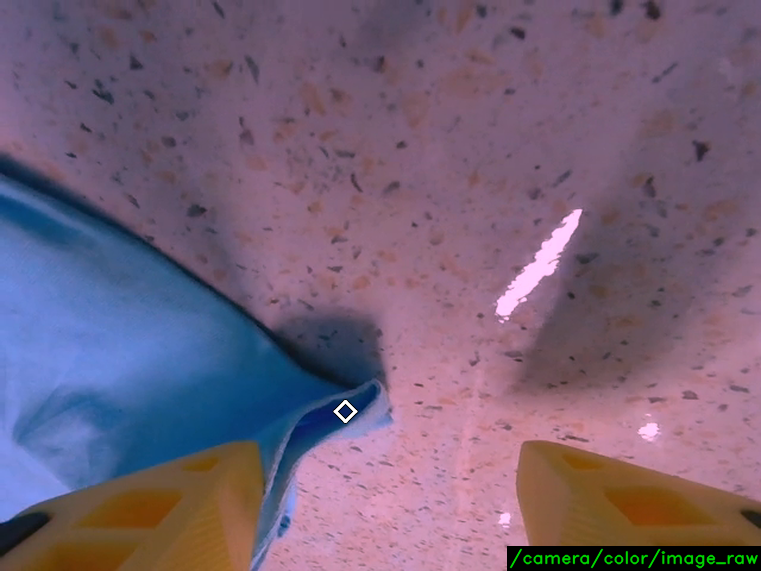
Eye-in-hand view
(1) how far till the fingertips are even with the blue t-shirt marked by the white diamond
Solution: 15mm
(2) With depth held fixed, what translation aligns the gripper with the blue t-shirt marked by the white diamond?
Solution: left 10mm, up 0mm
